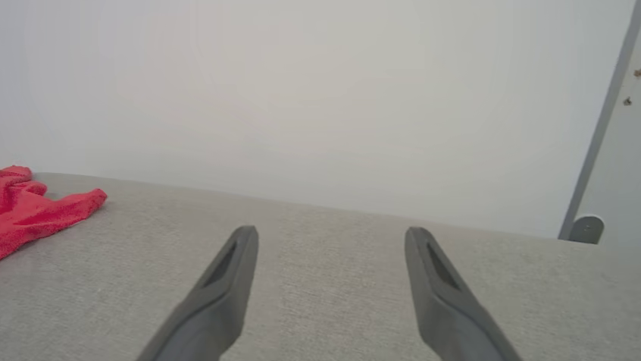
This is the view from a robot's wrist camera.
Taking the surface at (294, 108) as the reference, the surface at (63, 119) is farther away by 0.138 m.
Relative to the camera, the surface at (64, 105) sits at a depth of 0.676 m.
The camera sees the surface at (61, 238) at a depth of 0.368 m.
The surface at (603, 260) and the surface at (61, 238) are 0.507 m apart.
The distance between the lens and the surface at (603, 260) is 0.323 m.
